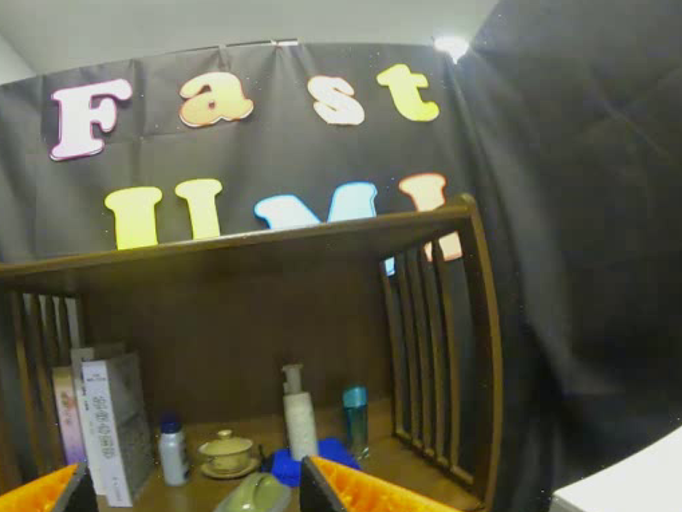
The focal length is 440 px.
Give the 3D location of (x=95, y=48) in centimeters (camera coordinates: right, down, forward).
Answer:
(-167.1, -186.3, 259.5)

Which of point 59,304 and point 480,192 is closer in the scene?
point 59,304

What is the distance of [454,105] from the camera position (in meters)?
1.620

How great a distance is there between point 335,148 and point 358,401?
3.228ft

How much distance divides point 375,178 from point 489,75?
0.680 metres

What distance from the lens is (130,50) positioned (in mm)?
2711

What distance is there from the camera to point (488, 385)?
435 mm

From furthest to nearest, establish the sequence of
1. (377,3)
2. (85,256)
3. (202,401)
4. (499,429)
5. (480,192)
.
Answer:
1. (377,3)
2. (480,192)
3. (202,401)
4. (499,429)
5. (85,256)

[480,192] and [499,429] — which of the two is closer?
[499,429]

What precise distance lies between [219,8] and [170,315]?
2754 millimetres

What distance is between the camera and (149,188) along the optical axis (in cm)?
113.8

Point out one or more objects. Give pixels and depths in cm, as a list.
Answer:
- dark cap (170, 425): 55.4 cm

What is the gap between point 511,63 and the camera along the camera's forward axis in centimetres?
130.2

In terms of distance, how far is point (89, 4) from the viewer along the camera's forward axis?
2.136 meters

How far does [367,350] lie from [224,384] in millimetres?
260

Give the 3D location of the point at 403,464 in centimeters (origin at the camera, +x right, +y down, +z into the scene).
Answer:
(12.2, 35.3, 60.3)

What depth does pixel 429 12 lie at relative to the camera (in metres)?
2.694

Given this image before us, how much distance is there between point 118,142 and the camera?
1183mm
